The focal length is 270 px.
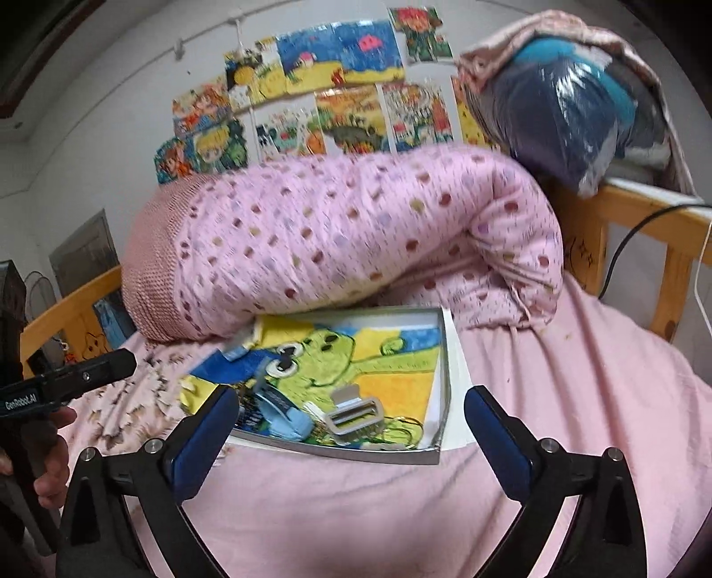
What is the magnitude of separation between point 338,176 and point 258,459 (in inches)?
17.87

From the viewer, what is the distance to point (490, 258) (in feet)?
1.237

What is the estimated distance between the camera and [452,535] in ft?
0.501

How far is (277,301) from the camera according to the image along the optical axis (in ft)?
1.398

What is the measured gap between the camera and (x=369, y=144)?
0.962 meters

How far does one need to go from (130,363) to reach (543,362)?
41.7 centimetres

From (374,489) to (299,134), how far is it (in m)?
1.161

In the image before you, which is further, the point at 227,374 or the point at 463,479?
the point at 227,374

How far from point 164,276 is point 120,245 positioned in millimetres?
1151

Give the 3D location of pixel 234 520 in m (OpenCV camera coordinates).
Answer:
(-0.117, 0.210, 0.194)

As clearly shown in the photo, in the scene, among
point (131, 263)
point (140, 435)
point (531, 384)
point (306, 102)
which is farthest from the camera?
point (306, 102)

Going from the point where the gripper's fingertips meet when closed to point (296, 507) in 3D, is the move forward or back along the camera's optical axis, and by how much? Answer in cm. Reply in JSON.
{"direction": "forward", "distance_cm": 7.9}

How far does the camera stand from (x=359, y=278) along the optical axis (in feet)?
1.289

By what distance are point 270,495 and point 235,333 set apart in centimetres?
34.5

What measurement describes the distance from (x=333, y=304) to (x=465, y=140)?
1013 mm

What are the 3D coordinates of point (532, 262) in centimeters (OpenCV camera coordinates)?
(25.9, -6.7, 32.4)

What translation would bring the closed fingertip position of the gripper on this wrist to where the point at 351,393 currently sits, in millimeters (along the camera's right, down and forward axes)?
(-1, 54, 159)

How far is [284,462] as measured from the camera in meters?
0.262

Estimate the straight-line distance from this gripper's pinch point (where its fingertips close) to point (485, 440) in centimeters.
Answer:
6.7

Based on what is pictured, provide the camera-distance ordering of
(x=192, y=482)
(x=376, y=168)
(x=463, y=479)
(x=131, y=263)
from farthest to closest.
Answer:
(x=131, y=263) → (x=376, y=168) → (x=463, y=479) → (x=192, y=482)

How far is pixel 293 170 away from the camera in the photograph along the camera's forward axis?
1.640 ft

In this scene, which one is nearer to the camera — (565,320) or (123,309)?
(565,320)

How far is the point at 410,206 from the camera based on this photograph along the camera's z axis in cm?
34.1

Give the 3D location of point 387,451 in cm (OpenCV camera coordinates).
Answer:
(3.3, 12.6, 22.1)

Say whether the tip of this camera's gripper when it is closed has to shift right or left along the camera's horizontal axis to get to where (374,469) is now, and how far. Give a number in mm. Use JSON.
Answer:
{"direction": "right", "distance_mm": 22}

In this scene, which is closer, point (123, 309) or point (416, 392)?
point (416, 392)

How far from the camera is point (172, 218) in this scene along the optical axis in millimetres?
492
